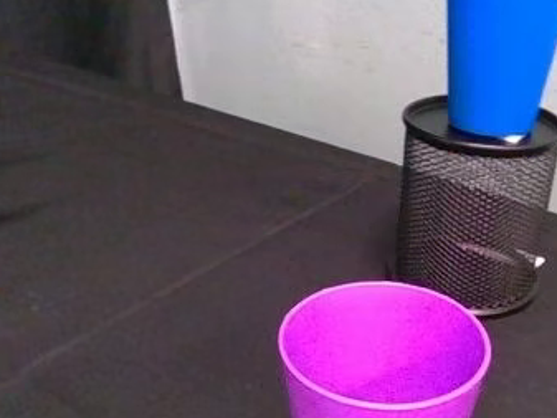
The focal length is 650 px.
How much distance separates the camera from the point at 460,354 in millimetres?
202

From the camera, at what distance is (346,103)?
0.919 m

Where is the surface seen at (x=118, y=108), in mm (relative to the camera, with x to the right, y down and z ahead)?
(-154, -97, 671)

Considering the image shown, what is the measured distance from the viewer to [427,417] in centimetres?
16.0

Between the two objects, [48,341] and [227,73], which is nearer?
[48,341]

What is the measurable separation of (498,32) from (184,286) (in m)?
0.212

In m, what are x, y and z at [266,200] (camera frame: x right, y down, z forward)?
(-0.007, -0.006, 0.478)

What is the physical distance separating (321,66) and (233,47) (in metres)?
0.178

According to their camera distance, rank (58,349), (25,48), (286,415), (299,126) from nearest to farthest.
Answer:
(286,415) < (58,349) < (25,48) < (299,126)

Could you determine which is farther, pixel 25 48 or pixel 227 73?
pixel 227 73

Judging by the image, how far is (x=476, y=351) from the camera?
0.620ft

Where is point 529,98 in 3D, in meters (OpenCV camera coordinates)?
(0.121, -0.054, 0.304)

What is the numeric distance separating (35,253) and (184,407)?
6.83 inches

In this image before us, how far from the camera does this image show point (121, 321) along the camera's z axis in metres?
0.343

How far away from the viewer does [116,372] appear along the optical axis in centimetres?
30.6

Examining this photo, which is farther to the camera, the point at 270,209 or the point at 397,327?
the point at 270,209

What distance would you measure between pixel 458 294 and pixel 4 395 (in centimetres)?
22.1

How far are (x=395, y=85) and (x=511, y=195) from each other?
564 millimetres

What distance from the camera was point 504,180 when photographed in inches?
11.94

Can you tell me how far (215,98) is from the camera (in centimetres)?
111.4

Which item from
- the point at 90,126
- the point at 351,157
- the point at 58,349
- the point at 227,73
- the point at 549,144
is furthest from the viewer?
the point at 227,73

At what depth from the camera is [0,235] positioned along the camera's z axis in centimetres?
43.3

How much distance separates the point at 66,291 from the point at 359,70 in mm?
606
